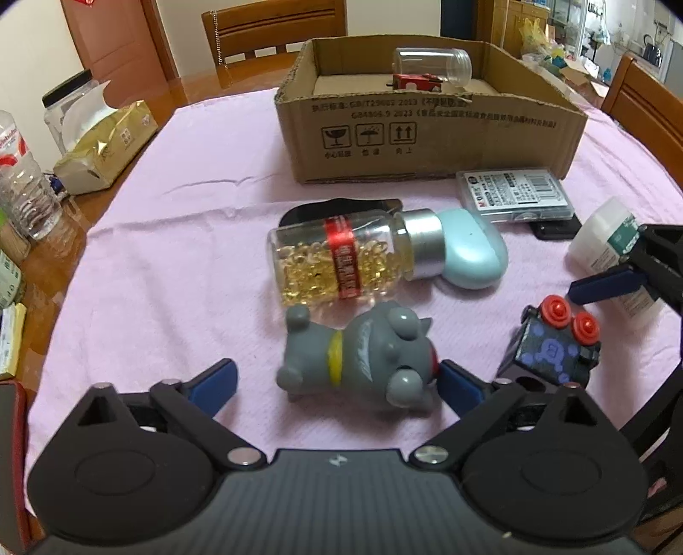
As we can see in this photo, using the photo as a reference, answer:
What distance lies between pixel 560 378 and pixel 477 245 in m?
0.092

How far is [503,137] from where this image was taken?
20.4 centimetres

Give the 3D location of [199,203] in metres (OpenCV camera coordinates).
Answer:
(-0.120, -0.073, 0.254)

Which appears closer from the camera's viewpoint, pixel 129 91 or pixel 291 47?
pixel 291 47

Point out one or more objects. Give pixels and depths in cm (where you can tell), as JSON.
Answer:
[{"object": "pink cloth", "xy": [171, 256], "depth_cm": 22.2}, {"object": "red toy", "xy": [416, 80], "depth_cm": 26.0}, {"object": "capsule bottle", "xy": [354, 260], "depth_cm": 15.6}, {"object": "water bottle", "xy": [21, 183]}, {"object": "clear jar", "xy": [430, 63]}, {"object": "cardboard box", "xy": [427, 141], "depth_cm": 21.5}]

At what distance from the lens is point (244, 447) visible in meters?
0.061

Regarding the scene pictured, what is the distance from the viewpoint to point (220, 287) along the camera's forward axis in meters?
0.201

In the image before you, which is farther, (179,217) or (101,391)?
(179,217)

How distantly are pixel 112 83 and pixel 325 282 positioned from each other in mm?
1895

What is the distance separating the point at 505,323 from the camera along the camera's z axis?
0.171 meters

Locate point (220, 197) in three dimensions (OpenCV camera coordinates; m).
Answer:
(-0.101, -0.077, 0.255)

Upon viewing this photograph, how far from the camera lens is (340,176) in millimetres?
245

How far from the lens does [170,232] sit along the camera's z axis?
9.30 inches

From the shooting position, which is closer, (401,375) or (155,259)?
(401,375)

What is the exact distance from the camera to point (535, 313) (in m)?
0.149

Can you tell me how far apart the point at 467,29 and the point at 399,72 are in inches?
159.85

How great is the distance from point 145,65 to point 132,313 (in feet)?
6.972

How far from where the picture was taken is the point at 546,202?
19.7 centimetres
